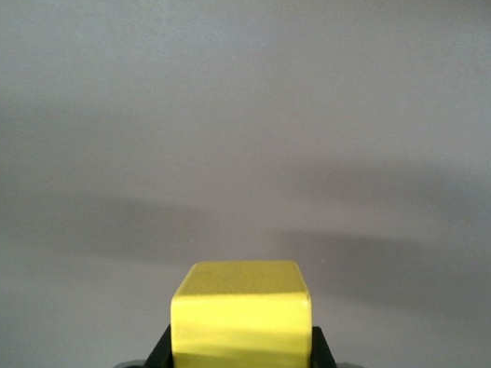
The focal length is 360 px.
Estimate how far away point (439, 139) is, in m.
0.27
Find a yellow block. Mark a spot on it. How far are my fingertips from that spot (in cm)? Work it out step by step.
Where the fingertips would meet: pixel (247, 345), depth: about 16.4 cm
Yellow block: pixel (241, 321), depth: about 12.8 cm
Forward = object depth - fingertip depth = 12.8 - 16.4 = -3.6 cm
Right of the fingertips: about 0.0 cm
Down from the fingertips: about -2.1 cm
Total distance = sqrt(forward^2 + right^2 + down^2) = sqrt((-3.6)^2 + 0.0^2 + (-2.1)^2) = 4.2 cm
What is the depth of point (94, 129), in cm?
28.5
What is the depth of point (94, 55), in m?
0.27
